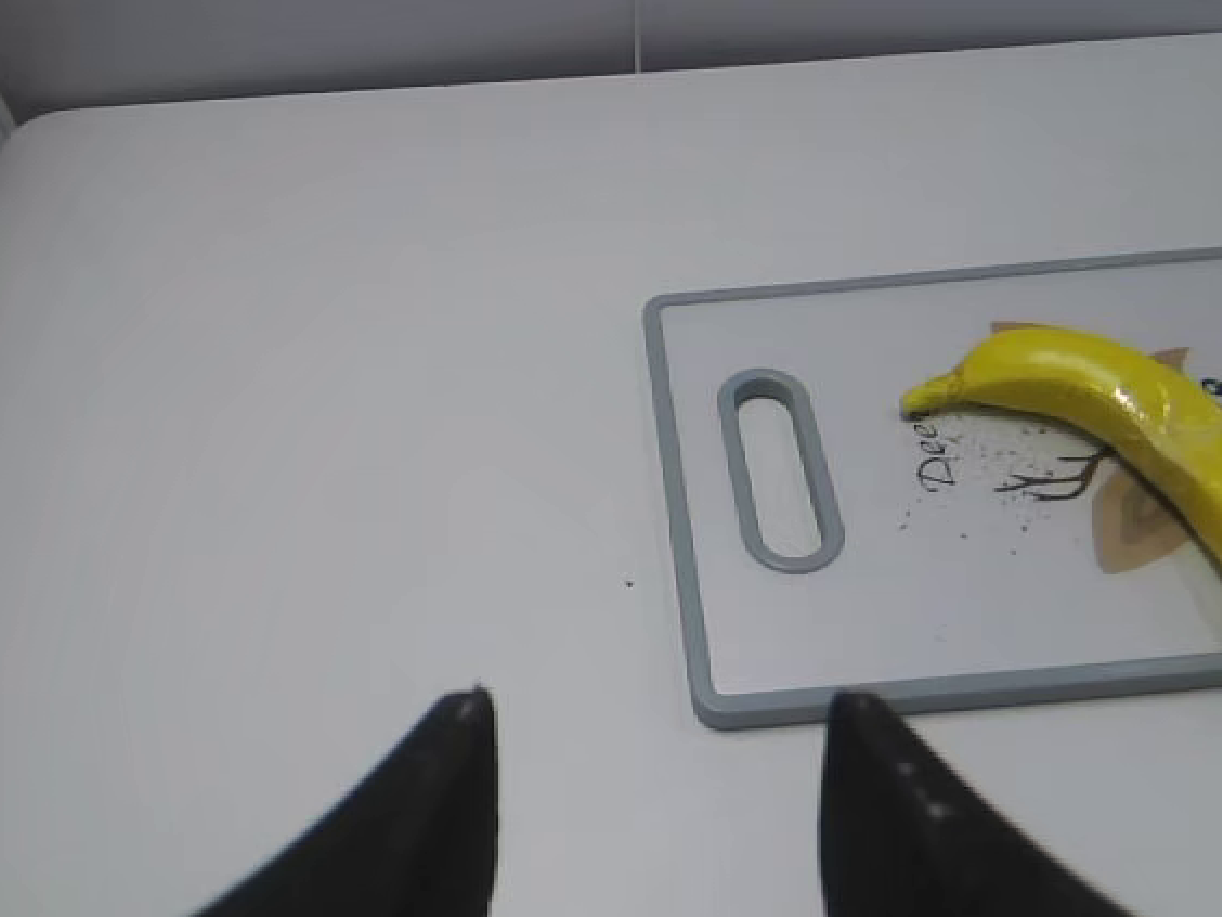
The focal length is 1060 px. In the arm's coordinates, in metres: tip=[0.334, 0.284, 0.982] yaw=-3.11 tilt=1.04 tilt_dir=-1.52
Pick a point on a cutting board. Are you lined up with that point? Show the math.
Cutting board: at (690, 543)
Spot straight below the gripper: below the picture
Gap right in the picture ≈ 0.009 m
Gap up in the picture ≈ 0.198 m
Picture right, in the arm's axes = (cos(yaw), sin(yaw)) = (cos(-3.11), sin(-3.11)) = (-1.000, -0.032)
Picture up, in the arm's axes = (-sin(yaw), cos(yaw)) = (0.032, -1.000)
Move = gap right · picture right + gap up · picture up = 0.009 · (-1.000, -0.032) + 0.198 · (0.032, -1.000) = (-0.003, -0.198) m
Target = tip + move = (0.334, 0.284) + (-0.003, -0.198) = (0.331, 0.086) m
Distance to move = √((-0.003)² + (-0.198)²) = 0.198 m
Lined up (within 0.02 m)? 0.198 ≥ 0.02, so no
